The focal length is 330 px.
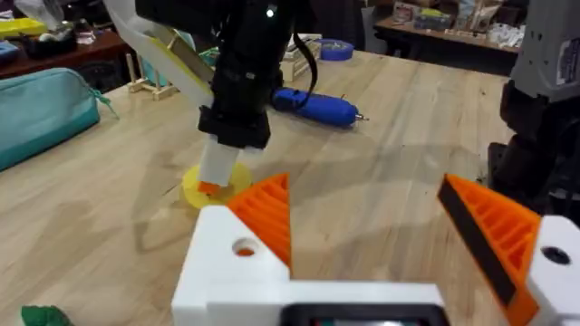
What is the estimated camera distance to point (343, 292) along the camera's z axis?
0.10 m

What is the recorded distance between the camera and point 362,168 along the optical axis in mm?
486

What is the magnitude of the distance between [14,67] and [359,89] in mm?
1065

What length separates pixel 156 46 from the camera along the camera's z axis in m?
0.27

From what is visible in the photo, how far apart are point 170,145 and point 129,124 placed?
10.7 centimetres

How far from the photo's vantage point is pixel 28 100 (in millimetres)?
470

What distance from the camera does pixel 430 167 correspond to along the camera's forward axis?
495 millimetres

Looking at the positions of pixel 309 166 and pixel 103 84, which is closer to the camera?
pixel 309 166

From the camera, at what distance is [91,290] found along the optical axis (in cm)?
31.1

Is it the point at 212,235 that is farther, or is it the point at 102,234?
the point at 102,234

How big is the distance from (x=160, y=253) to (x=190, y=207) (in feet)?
0.24

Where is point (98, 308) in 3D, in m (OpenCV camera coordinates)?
(-0.170, 0.128, 0.297)

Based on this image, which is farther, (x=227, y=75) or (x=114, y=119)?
(x=114, y=119)

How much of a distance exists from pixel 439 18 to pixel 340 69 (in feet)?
3.39

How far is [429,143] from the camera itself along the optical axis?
1.807 ft

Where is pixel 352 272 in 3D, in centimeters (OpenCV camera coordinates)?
(6.6, 10.9, 33.9)

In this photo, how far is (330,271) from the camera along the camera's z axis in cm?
33.9

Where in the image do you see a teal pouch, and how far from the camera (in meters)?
(41, 108), 0.480 meters
